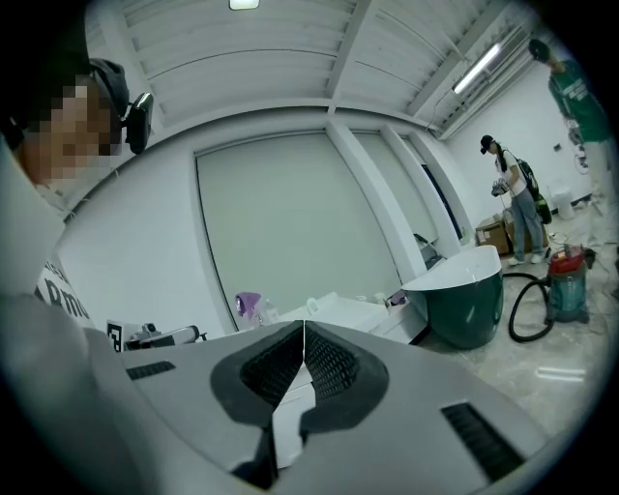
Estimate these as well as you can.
Query: Depth estimate for pixel (233, 124), please. (in centimeters)
Result: 111.3cm
Query: Depth estimate for pixel (307, 276), please. (in centimeters)
Result: 114.3cm
Query: Depth estimate for pixel (268, 131), please. (in centimeters)
Result: 130.4cm
